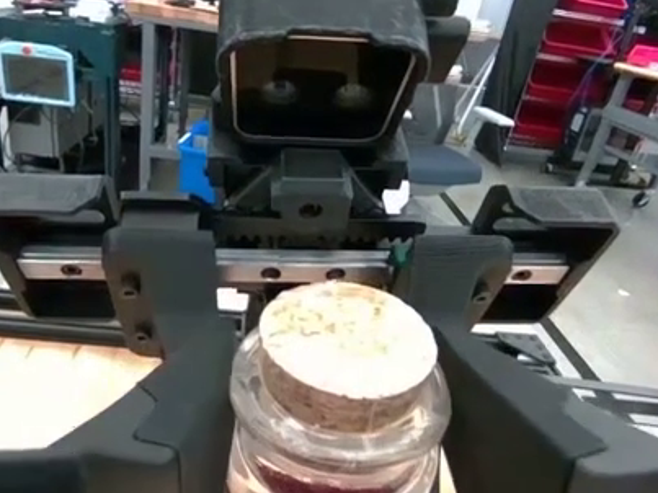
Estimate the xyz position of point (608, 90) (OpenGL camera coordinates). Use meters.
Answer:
(2.153, 1.208, -4.285)

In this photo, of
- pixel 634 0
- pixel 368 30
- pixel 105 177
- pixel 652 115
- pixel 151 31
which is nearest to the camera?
pixel 368 30

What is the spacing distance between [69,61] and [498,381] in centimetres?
245.7

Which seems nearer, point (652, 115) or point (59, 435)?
point (59, 435)

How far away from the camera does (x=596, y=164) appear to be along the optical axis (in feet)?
14.090

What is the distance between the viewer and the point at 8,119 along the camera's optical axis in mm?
2357

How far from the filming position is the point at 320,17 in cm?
12.3

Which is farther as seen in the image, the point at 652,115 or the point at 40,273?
the point at 652,115

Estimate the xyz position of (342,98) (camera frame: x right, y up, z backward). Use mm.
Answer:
(3, 40, -144)

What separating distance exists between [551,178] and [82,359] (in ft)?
14.640

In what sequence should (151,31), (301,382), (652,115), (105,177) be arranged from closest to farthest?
(301,382) < (105,177) < (151,31) < (652,115)

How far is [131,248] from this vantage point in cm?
13.1

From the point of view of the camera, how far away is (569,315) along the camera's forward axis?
2.528m

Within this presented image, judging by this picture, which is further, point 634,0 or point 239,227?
point 634,0

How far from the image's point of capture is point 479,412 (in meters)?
0.083

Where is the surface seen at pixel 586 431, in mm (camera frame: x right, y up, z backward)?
(31, -23, -66)

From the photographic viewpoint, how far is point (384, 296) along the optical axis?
4.02 inches

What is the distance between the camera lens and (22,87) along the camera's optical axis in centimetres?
216.4

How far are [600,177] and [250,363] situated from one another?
4830 millimetres

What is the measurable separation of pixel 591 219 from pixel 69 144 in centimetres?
281.3

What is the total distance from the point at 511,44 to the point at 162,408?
15.371 ft

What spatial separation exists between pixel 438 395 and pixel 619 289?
3160 millimetres

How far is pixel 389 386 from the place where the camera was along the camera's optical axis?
83mm
